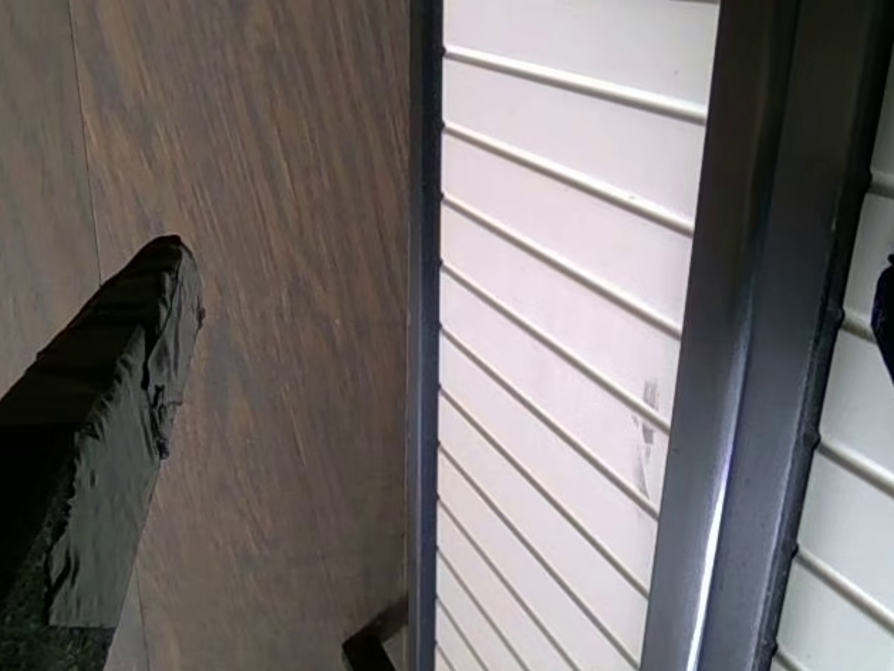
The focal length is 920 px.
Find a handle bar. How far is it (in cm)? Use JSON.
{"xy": [766, 317], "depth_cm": 14.3}
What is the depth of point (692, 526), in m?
0.16
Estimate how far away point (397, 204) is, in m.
0.40
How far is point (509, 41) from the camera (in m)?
0.22
